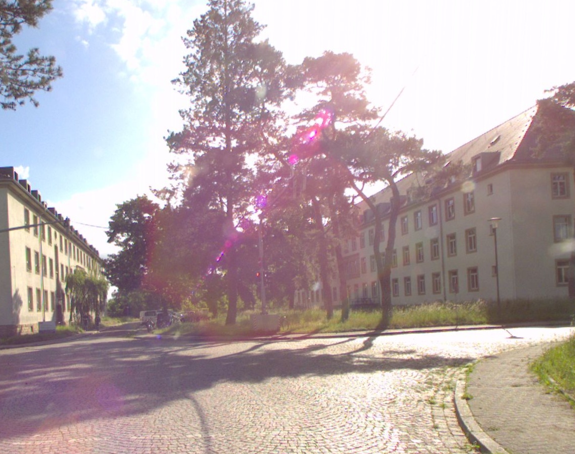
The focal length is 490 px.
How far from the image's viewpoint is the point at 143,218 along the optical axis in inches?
1778

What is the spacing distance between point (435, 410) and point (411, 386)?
1.89m

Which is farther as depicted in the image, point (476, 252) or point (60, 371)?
point (476, 252)

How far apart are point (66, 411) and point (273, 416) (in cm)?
321

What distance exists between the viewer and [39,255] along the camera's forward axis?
42682 millimetres

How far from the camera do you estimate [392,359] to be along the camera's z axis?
13767 millimetres

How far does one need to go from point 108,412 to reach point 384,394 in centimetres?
460

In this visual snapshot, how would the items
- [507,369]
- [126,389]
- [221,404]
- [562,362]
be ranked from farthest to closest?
[507,369] > [562,362] > [126,389] > [221,404]

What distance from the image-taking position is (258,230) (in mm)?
30266

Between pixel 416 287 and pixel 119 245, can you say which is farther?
pixel 416 287

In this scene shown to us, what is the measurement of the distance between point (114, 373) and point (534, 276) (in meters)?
40.5

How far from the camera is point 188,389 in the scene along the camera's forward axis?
8.69m

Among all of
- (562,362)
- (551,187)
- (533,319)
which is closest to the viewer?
(562,362)

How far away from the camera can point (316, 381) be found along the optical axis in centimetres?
976

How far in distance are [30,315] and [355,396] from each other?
38.1 meters

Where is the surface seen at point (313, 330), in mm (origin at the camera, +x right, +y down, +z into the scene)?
(1183, 5364, 26035)

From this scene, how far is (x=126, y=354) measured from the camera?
16.4 m

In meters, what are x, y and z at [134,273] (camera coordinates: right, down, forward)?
(-14.67, 4.16, 44.53)

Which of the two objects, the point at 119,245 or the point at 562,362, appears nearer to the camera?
the point at 562,362

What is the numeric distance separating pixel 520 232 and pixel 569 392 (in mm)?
39848

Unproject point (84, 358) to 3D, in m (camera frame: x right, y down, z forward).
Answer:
(-6.98, 4.39, 15.37)

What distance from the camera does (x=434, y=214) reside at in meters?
56.4

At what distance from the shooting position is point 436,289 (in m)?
55.1
